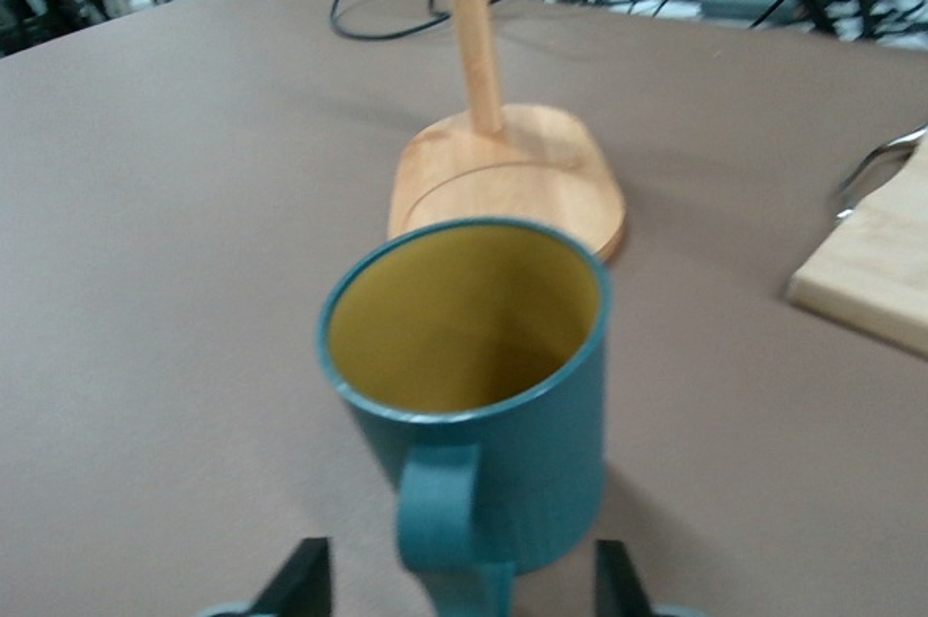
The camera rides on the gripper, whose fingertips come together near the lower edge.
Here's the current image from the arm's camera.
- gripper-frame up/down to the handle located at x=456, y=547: up 0.021 meters
